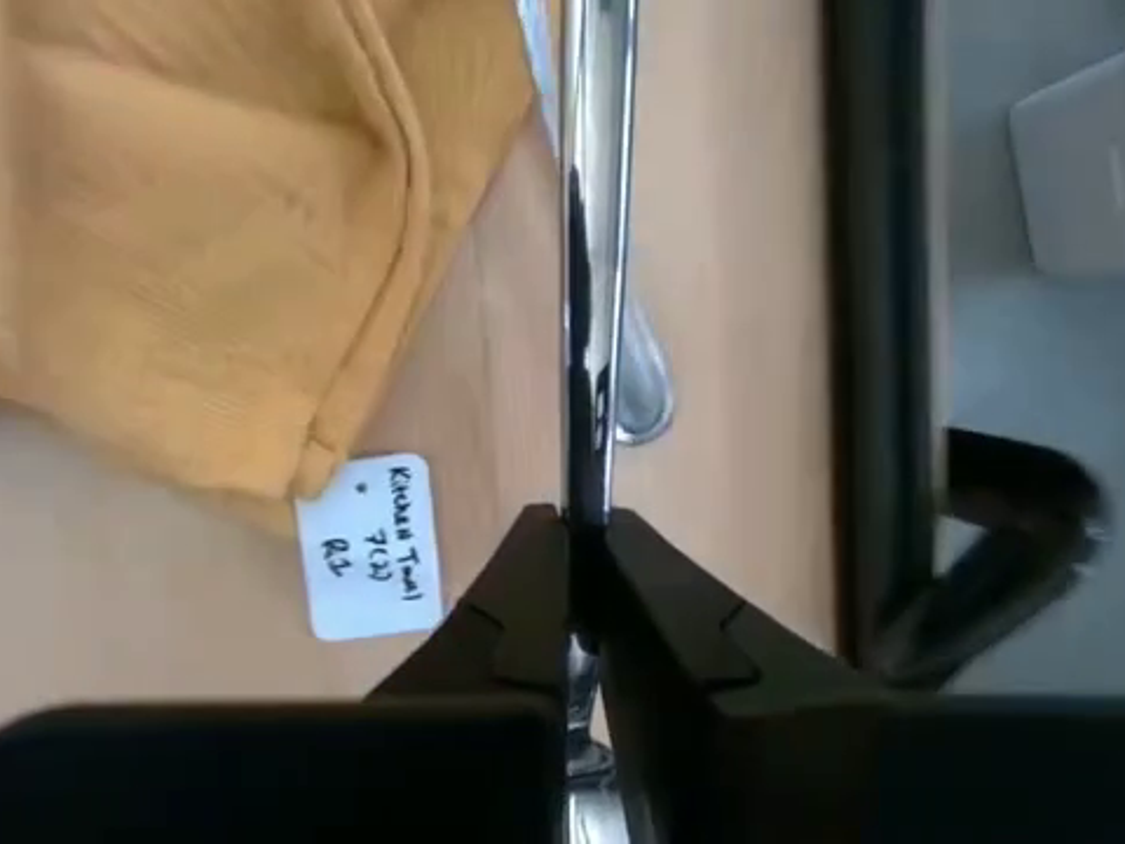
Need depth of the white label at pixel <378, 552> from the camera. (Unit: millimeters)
~197 millimeters

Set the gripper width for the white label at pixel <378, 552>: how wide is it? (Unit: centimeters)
~3.5 centimeters

